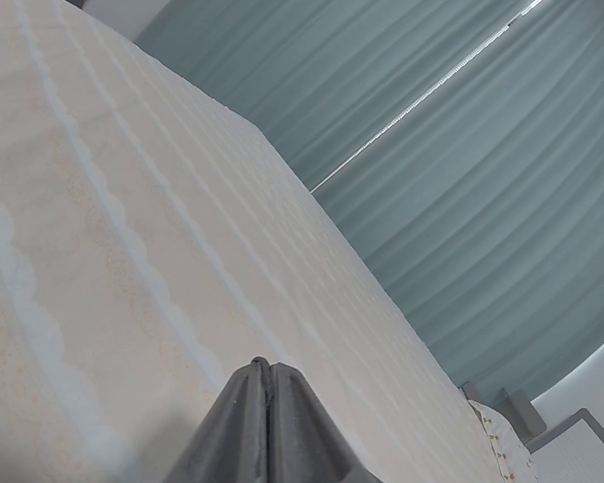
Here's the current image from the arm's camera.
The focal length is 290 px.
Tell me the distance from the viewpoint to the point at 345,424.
242 mm.
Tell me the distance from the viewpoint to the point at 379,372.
414 mm.
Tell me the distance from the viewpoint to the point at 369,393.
331 mm.
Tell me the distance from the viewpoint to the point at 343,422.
241 mm.
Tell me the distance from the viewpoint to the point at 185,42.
1505 mm.
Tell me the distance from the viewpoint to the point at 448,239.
1348 mm.
